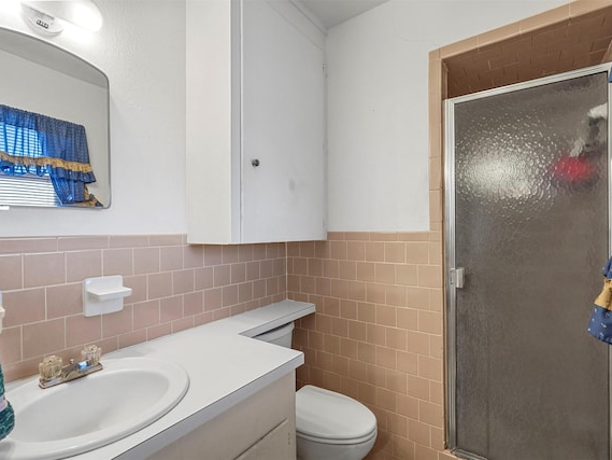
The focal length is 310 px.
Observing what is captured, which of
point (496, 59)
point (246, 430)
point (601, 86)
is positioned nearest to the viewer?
point (246, 430)

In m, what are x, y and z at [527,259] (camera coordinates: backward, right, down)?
(-1.30, 0.92, 0.12)

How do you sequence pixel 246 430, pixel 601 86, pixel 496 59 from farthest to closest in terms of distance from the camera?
pixel 496 59
pixel 601 86
pixel 246 430

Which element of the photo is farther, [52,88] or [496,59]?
[496,59]

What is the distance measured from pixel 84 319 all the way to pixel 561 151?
1870mm

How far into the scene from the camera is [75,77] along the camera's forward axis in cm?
103

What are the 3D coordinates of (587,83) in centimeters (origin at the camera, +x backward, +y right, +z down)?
(-119, 107, -56)

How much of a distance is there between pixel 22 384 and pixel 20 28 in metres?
1.03

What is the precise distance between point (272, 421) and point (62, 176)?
104cm

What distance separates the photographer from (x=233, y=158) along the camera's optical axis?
120 centimetres

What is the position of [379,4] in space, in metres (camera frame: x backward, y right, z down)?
(-1.58, 0.37, -1.14)

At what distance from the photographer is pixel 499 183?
1360 millimetres

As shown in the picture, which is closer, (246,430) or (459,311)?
(246,430)

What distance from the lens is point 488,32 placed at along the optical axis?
4.35ft

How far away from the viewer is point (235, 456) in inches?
34.5

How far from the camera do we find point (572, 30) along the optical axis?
1.23 m

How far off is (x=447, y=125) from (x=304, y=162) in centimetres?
69

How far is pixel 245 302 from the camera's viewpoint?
1642 mm

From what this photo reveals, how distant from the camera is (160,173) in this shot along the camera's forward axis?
1.27 metres

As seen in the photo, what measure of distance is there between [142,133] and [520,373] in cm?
183

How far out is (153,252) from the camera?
1248mm

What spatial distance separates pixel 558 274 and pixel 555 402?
0.52 metres

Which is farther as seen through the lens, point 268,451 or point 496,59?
point 496,59
